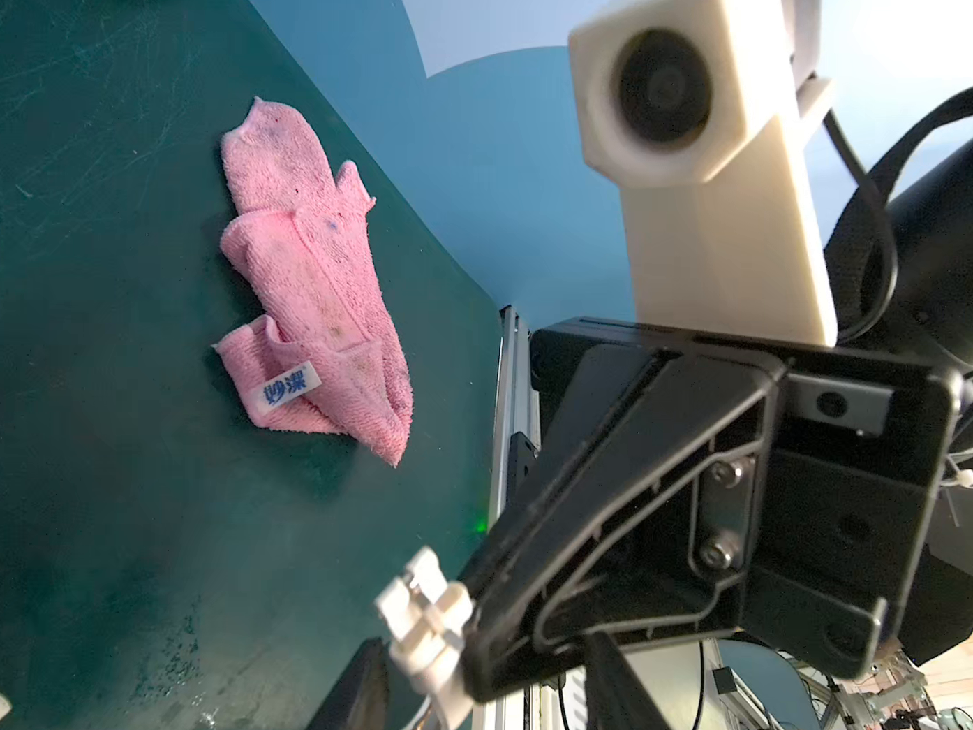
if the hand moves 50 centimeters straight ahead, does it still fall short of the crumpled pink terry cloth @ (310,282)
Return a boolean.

False

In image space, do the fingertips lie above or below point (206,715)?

Above

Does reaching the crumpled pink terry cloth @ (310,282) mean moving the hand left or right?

left

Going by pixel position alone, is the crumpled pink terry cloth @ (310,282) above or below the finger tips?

Above

